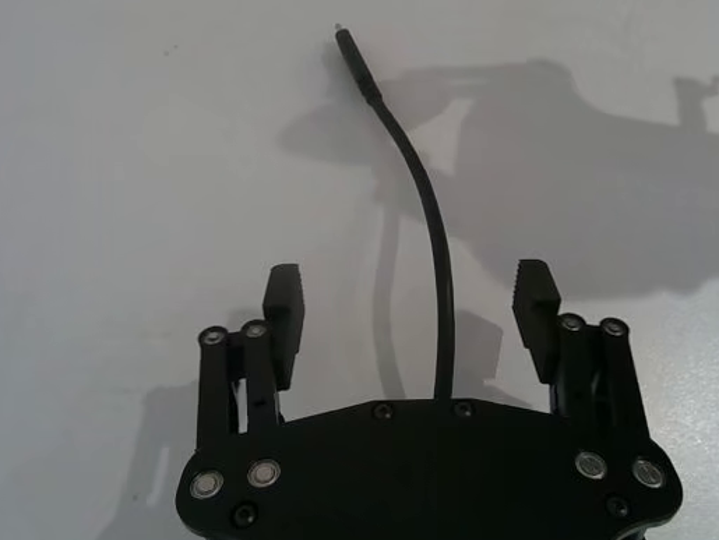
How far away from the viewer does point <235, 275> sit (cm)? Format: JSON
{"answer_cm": 20.5}
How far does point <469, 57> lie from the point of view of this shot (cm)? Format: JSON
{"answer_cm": 23.6}
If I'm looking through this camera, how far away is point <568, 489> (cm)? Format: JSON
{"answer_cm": 10.4}
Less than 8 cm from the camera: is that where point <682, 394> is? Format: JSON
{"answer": false}
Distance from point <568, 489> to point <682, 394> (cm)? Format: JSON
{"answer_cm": 9.2}
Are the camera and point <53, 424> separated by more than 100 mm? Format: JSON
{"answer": true}
